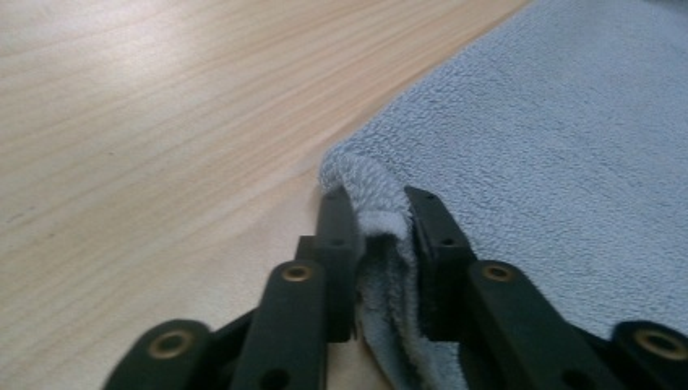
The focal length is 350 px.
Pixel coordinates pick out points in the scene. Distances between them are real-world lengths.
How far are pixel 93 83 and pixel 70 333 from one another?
8.8 centimetres

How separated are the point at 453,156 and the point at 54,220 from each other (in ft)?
0.426

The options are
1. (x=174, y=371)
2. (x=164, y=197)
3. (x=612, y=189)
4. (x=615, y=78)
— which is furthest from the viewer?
(x=615, y=78)

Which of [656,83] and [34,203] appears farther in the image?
[656,83]

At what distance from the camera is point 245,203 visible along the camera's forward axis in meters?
0.117

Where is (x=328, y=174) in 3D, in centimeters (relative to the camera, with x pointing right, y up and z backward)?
(-0.4, 0.6, -10.9)

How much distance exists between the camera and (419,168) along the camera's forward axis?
0.121 m

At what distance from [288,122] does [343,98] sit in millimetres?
29

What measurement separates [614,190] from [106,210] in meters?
0.187

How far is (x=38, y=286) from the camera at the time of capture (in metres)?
0.092

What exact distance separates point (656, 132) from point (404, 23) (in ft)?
0.457

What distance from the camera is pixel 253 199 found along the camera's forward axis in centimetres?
11.9

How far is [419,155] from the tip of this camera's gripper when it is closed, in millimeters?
29

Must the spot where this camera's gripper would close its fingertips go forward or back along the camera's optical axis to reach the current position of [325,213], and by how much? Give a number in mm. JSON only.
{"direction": "back", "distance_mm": 26}

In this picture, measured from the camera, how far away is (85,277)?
9.5 cm

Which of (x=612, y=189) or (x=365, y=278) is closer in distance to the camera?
(x=365, y=278)

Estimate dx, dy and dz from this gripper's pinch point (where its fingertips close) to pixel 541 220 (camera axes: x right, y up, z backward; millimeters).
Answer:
(57, -2, -6)

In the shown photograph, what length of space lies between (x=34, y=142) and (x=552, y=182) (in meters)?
0.182

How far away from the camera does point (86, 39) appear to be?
5.39 inches

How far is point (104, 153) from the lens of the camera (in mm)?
115

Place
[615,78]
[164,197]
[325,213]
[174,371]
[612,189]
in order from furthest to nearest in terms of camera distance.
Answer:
[615,78]
[612,189]
[164,197]
[325,213]
[174,371]

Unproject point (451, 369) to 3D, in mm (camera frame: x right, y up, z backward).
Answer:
(26, -41, -82)

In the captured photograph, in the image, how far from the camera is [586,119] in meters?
0.169

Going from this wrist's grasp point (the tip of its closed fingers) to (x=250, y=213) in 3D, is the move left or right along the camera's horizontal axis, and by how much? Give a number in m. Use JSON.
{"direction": "left", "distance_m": 0.041}

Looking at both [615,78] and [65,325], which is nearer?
[65,325]

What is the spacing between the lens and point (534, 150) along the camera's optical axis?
0.483 ft

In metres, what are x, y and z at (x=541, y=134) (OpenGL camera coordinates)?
(0.090, 0.027, -0.157)
